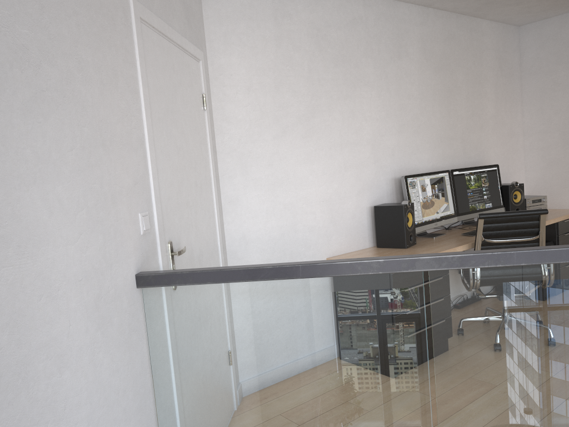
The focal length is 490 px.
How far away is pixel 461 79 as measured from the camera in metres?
4.61

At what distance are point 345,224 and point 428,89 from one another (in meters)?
1.53

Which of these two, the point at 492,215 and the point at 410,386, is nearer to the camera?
the point at 410,386

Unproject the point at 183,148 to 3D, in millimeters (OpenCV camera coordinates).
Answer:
(-489, -312, 2377)

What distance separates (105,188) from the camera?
62.3 inches

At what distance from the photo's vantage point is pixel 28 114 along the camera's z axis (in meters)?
1.22

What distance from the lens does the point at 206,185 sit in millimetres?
2732

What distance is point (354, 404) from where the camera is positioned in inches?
68.0

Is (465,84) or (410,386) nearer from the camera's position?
(410,386)

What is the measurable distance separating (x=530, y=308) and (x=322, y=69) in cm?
240

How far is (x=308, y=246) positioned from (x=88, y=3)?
7.42ft

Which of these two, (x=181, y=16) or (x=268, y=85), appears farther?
(x=268, y=85)

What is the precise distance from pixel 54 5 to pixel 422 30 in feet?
11.6

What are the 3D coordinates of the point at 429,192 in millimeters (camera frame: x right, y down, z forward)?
(1201, -173, 4090)

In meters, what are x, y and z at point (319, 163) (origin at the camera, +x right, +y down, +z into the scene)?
(0.25, -0.36, 3.53)

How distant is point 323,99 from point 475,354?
2314 mm

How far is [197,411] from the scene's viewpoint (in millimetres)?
1801

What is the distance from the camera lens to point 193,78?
2.63 metres

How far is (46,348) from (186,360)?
0.64 meters

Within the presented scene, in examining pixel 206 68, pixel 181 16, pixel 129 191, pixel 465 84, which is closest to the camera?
pixel 129 191

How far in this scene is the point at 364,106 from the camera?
3807 mm

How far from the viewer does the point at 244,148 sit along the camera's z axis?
313cm

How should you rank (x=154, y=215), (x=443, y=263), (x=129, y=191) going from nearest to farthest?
(x=443, y=263) < (x=129, y=191) < (x=154, y=215)
